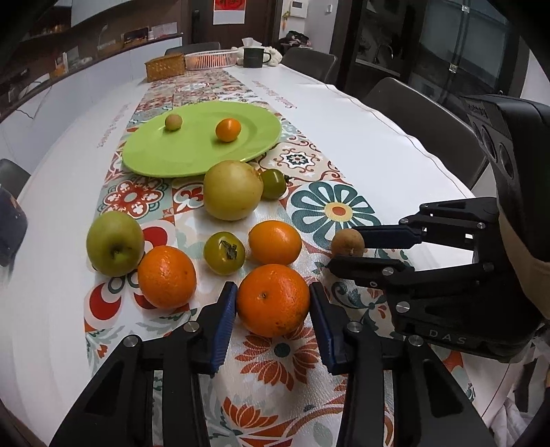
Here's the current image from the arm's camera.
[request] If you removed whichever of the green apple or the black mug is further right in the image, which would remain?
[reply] The green apple.
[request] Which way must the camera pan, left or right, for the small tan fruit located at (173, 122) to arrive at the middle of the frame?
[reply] Left.
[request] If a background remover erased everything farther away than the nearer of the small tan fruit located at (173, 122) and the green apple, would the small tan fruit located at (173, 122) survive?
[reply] No.
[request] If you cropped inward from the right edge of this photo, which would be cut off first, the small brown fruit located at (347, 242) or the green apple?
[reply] The small brown fruit.
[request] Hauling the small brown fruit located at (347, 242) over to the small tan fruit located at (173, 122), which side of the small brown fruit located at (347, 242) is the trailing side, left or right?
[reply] Right.
